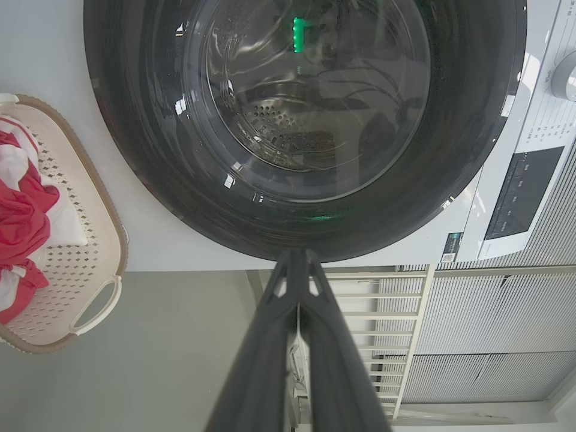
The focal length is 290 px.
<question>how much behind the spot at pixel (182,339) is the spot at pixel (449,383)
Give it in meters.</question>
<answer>1.491</answer>
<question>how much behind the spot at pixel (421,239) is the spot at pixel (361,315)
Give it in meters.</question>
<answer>1.469</answer>
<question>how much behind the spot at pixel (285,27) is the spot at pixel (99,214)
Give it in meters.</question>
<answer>0.109</answer>
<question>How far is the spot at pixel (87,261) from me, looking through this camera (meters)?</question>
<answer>0.498</answer>
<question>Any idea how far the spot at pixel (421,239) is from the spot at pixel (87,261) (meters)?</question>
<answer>0.573</answer>
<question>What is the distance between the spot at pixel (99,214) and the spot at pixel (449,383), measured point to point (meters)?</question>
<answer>3.029</answer>
